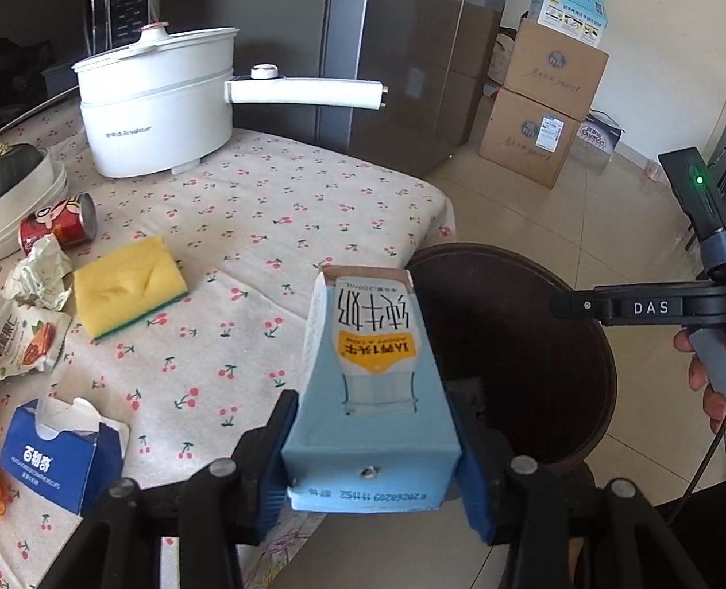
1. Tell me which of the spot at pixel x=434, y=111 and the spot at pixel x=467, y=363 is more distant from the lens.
I think the spot at pixel x=434, y=111.
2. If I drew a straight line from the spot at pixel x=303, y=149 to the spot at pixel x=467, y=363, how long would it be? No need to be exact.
Roughly 39 centimeters in a straight line.
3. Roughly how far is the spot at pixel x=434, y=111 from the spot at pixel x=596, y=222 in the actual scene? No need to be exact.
Looks like 77 centimeters.
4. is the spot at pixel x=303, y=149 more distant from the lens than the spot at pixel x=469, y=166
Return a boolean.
false
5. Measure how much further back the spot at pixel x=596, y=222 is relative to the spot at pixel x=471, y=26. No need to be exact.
My estimate is 37 centimeters.
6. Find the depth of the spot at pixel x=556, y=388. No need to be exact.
Roughly 37 centimeters.
